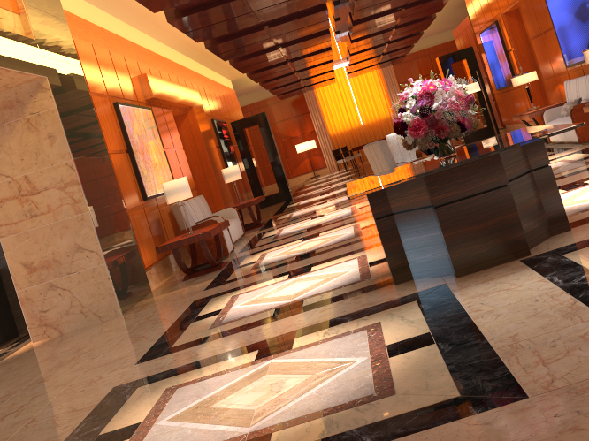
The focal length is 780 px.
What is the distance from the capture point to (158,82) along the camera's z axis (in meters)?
13.8

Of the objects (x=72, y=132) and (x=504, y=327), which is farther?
(x=72, y=132)

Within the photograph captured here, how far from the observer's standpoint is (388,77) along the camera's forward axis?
32.1 m

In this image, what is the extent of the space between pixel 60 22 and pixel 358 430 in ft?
25.8

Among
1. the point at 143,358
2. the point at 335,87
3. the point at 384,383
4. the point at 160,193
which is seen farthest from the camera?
the point at 335,87

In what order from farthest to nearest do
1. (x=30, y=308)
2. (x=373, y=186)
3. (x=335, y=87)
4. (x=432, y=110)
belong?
(x=335, y=87)
(x=30, y=308)
(x=432, y=110)
(x=373, y=186)

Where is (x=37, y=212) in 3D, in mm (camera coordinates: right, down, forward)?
(-2808, -98, 8772)

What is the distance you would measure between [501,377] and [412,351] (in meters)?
0.80

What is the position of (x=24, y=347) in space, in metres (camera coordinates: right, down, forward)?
(-2.90, 1.35, 8.79)

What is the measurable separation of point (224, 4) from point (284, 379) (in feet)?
23.1

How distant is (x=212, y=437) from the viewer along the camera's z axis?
367 cm

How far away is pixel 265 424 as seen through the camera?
3.59m

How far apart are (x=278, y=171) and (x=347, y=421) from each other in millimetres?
18162

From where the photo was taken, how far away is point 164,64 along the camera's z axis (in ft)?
51.3

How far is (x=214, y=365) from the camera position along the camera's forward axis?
5.04 metres

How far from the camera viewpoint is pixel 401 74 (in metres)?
32.2

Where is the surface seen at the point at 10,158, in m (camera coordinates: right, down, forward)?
(-3.11, -0.69, 8.73)

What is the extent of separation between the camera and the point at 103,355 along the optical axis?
6.68 m

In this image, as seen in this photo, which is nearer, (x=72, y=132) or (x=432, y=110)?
(x=432, y=110)

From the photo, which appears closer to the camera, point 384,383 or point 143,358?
point 384,383

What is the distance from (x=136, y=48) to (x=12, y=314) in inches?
220

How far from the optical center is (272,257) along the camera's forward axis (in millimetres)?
9642

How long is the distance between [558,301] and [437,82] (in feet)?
7.13
